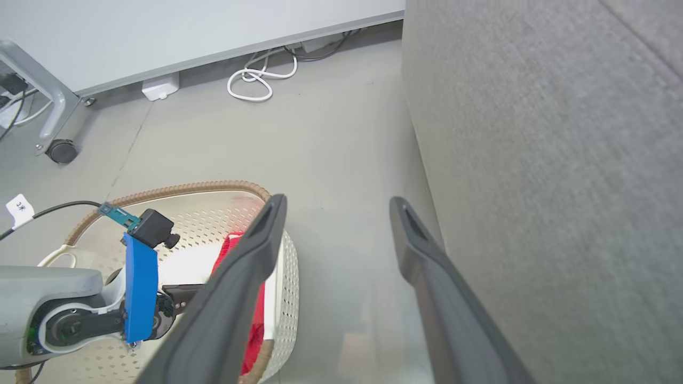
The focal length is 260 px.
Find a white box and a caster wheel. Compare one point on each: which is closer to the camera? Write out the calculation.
White box: pixel (160, 88), depth ≈ 68.5 cm
Caster wheel: pixel (61, 150), depth ≈ 61.1 cm
Comparison: 61.1 < 68.5
Closer to the camera: caster wheel
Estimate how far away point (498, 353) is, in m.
0.05
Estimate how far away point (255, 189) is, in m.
0.30
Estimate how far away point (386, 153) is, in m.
0.48
